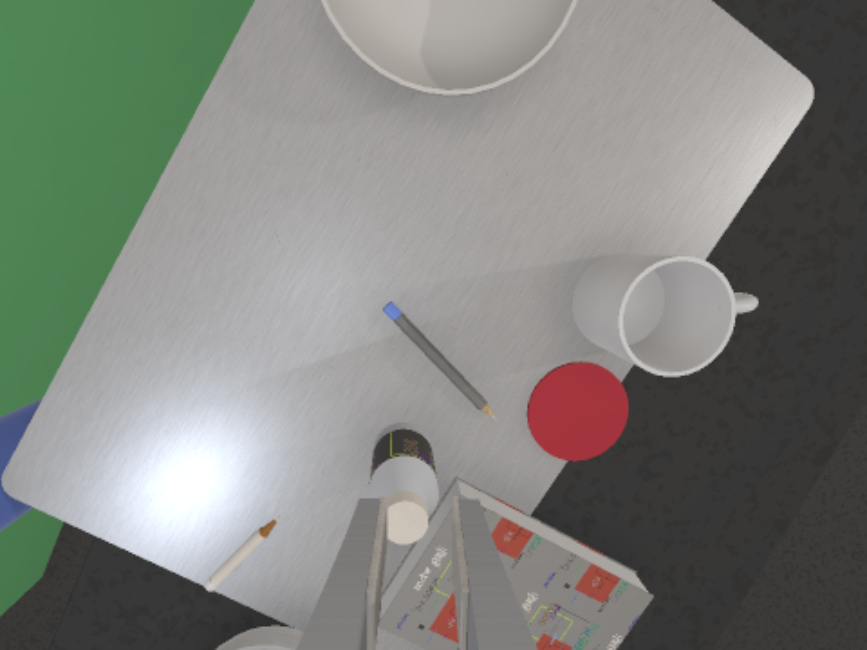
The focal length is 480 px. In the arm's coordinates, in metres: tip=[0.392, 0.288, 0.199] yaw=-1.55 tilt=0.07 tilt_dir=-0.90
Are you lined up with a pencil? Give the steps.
Pencil: pixel (438, 358)
Where the gripper would land: (404, 338)
Gap right in the image ≈ 0.027 m
Gap up in the image ≈ -0.015 m
Image right, in the arm's axes = (cos(yaw), sin(yaw)) = (cos(-1.55), sin(-1.55)) = (0.021, -1.000)
Image up, in the arm's axes = (-sin(yaw), cos(yaw)) = (1.000, 0.021)
Move = gap right × image right + gap up × image up = 0.027 × (0.021, -1.000) + (-0.015) × (1.000, 0.021) = (-0.014, -0.027) m
Goal = tip + move = (0.392, 0.288) + (-0.014, -0.027) = (0.378, 0.261) m
Distance to move = √((-0.014)² + (-0.027)²) = 0.030 m
Lined up (within 0.02 m)? 0.030 ≥ 0.02, so no
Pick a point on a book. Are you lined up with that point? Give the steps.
Book: pixel (540, 571)
Where the gripper would land: (404, 338)
Gap right in the image ≈ 0.115 m
Gap up in the image ≈ -0.194 m
Image right, in the arm's axes = (cos(yaw), sin(yaw)) = (cos(-1.55), sin(-1.55)) = (0.021, -1.000)
Image up, in the arm's axes = (-sin(yaw), cos(yaw)) = (1.000, 0.021)
Move = gap right × image right + gap up × image up = 0.115 × (0.021, -1.000) + (-0.194) × (1.000, 0.021) = (-0.192, -0.119) m
Goal = tip + move = (0.392, 0.288) + (-0.192, -0.119) = (0.200, 0.169) m
Distance to move = √((-0.192)² + (-0.119)²) = 0.226 m
Lined up (within 0.02 m)? 0.226 ≥ 0.02, so no
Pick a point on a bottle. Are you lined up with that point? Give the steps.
Bottle: pixel (405, 481)
Where the gripper would land: (404, 338)
Gap right in the image ≈ -0.001 m
Gap up in the image ≈ -0.080 m
Image right, in the arm's axes = (cos(yaw), sin(yaw)) = (cos(-1.55), sin(-1.55)) = (0.021, -1.000)
Image up, in the arm's axes = (-sin(yaw), cos(yaw)) = (1.000, 0.021)
Move = gap right × image right + gap up × image up = -0.001 × (0.021, -1.000) + (-0.080) × (1.000, 0.021) = (-0.080, -0.001) m
Goal = tip + move = (0.392, 0.288) + (-0.080, -0.001) = (0.312, 0.287) m
Distance to move = √((-0.080)² + (-0.001)²) = 0.080 m
Lined up (within 0.02 m)? 0.080 ≥ 0.02, so no
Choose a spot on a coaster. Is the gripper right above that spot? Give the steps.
Coaster: pixel (577, 410)
Where the gripper would land: (404, 338)
Gap right in the image ≈ 0.148 m
Gap up in the image ≈ -0.063 m
Image right, in the arm's axes = (cos(yaw), sin(yaw)) = (cos(-1.55), sin(-1.55)) = (0.021, -1.000)
Image up, in the arm's axes = (-sin(yaw), cos(yaw)) = (1.000, 0.021)
Move = gap right × image right + gap up × image up = 0.148 × (0.021, -1.000) + (-0.063) × (1.000, 0.021) = (-0.060, -0.149) m
Goal = tip + move = (0.392, 0.288) + (-0.060, -0.149) = (0.332, 0.139) m
Distance to move = √((-0.060)² + (-0.149)²) = 0.161 m
Lined up (within 0.02 m)? 0.161 ≥ 0.02, so no
